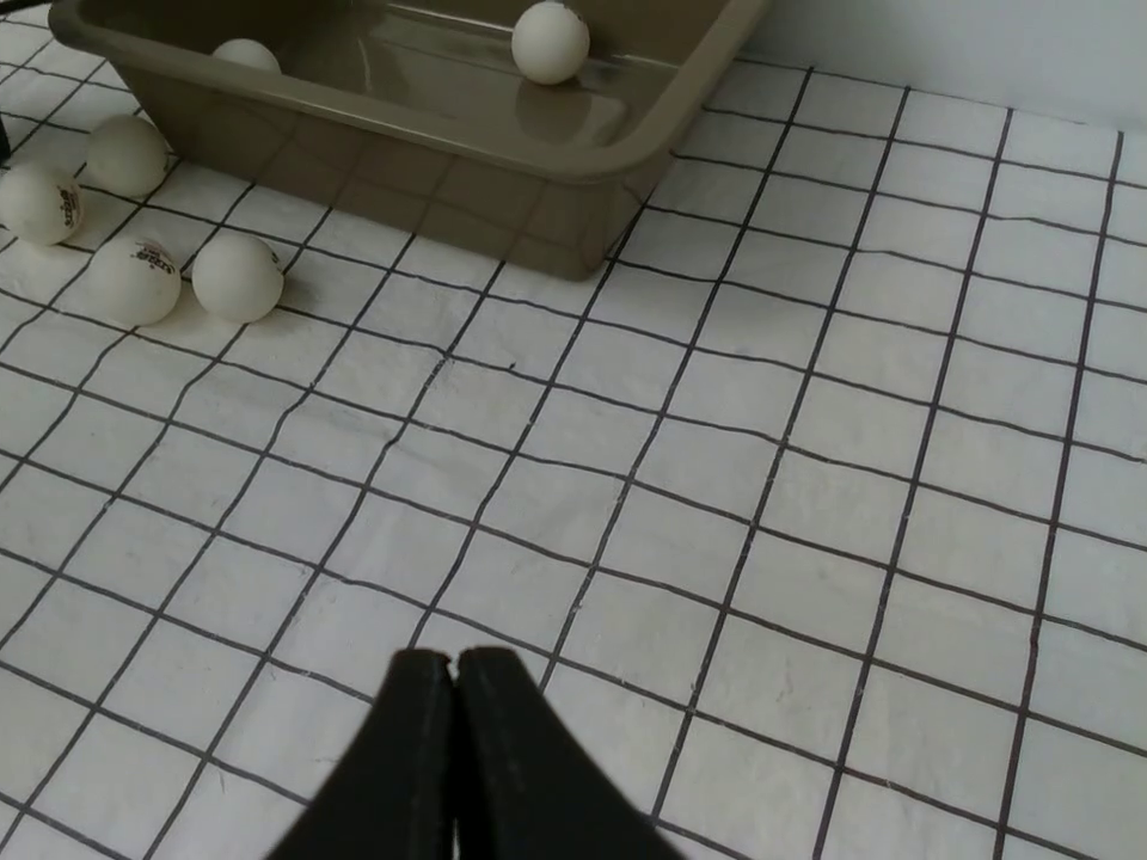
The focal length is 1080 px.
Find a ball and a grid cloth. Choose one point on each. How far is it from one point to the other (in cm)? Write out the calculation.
Ball: pixel (235, 276), depth ≈ 48.4 cm
Grid cloth: pixel (50, 551), depth ≈ 44.1 cm
Gap in the image plane ≈ 13.7 cm
Depth gap = 48.4 − 44.1 = 4.3 cm
Distance = √(gap in the image plane² + depth gap²) = √(13.7² + 4.3²) = 14.4 cm
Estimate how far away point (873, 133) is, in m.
0.541
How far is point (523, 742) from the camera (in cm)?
9.3
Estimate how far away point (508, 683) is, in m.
0.105
